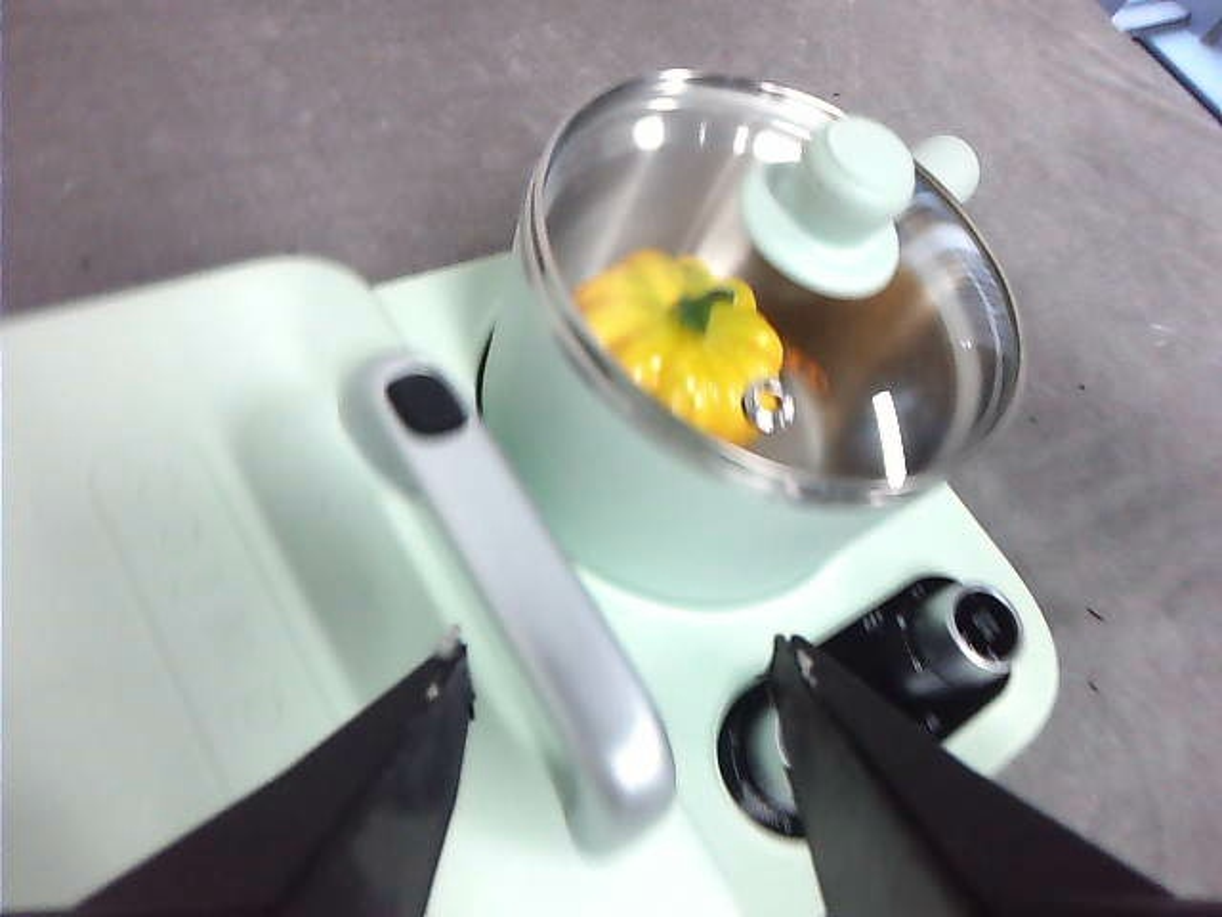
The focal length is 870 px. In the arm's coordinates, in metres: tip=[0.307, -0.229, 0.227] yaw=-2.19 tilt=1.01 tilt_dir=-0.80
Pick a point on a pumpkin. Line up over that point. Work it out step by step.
Pumpkin: pixel (686, 342)
Where the gripper would land: (503, 841)
Gap right in the image: about 0.043 m
Gap up in the image: about 0.148 m
Image right, in the arm's axes = (cos(yaw), sin(yaw)) = (cos(-2.19), sin(-2.19)) = (-0.580, -0.814)
Image up, in the arm's axes = (-sin(yaw), cos(yaw)) = (0.814, -0.580)
Move = gap right * image right + gap up * image up = 0.043 * (-0.580, -0.814) + 0.148 * (0.814, -0.580) = (0.096, -0.121) m
New position = tip + move = (0.307, -0.229) + (0.096, -0.121) = (0.403, -0.350) m
Length of the move = sqrt(0.096^2 + (-0.121)^2) = 0.154 m
Lined up before the move (within 0.02 m)? 0.154 >= 0.02, so no
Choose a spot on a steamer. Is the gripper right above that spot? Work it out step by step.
Steamer: pixel (631, 518)
Where the gripper would land: (503, 841)
Gap right in the image: about 0.028 m
Gap up in the image: about 0.086 m
Image right, in the arm's axes = (cos(yaw), sin(yaw)) = (cos(-2.19), sin(-2.19)) = (-0.580, -0.814)
Image up, in the arm's axes = (-sin(yaw), cos(yaw)) = (0.814, -0.580)
Move = gap right * image right + gap up * image up = 0.028 * (-0.580, -0.814) + 0.086 * (0.814, -0.580) = (0.054, -0.073) m
New position = tip + move = (0.307, -0.229) + (0.054, -0.073) = (0.361, -0.302) m
Length of the move = sqrt(0.054^2 + (-0.073)^2) = 0.091 m
Lined up (within 0.02 m)? 0.091 >= 0.02, so no
